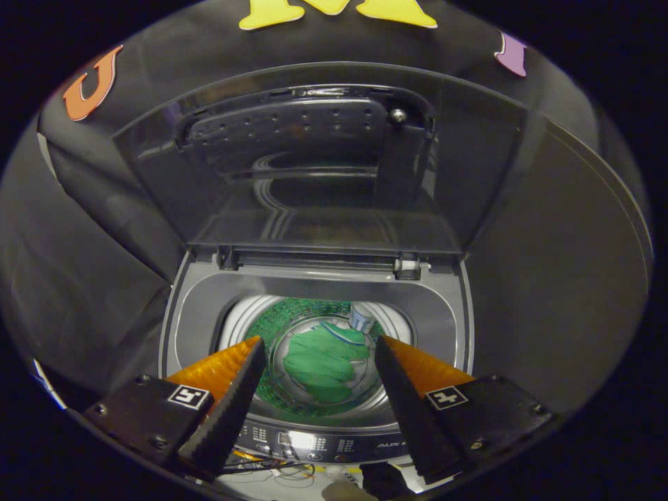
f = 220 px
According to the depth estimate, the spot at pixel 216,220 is 8 inches from the camera.
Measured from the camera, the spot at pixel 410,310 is 10 inches away.
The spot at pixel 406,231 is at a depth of 8 inches.
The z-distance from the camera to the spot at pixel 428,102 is 4 inches.
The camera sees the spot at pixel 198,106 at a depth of 4 inches.
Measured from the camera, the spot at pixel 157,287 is 32 inches away.
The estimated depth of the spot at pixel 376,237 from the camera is 8 inches.
